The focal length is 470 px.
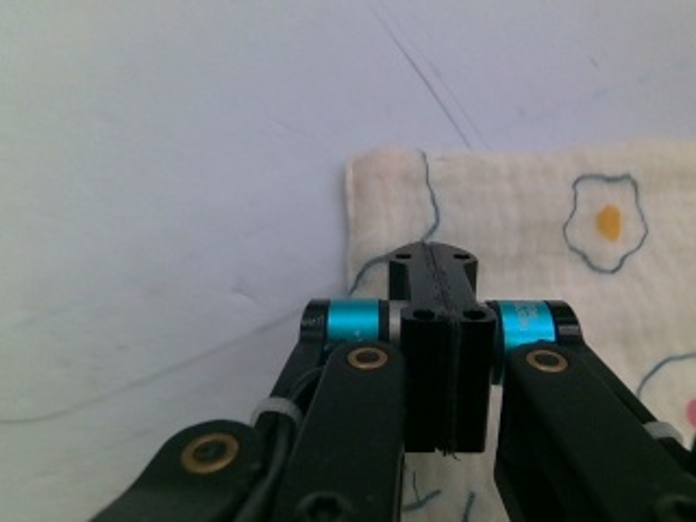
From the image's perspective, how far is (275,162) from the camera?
13.4 centimetres

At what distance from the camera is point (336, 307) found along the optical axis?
0.084 meters

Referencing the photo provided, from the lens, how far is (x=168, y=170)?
0.132m

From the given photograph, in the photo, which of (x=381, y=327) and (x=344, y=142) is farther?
(x=344, y=142)

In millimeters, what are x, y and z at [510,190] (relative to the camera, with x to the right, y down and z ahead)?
(47, -20, 132)

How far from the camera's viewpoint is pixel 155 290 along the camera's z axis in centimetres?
11.7

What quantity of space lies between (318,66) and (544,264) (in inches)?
3.63

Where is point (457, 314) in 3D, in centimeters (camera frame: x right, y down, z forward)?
(1.8, 0.9, 7.7)

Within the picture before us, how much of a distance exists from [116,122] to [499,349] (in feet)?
0.401

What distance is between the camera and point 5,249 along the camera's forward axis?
0.121 m

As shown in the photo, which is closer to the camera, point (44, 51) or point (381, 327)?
point (381, 327)

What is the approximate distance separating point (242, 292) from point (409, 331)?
5.5 cm

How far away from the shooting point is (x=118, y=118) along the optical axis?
0.139 m

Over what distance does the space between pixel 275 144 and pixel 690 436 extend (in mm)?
128

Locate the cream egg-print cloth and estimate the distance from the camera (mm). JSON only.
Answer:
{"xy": [618, 238], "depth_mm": 127}

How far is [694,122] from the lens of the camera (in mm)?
147

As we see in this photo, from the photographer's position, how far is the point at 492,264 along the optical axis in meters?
0.123
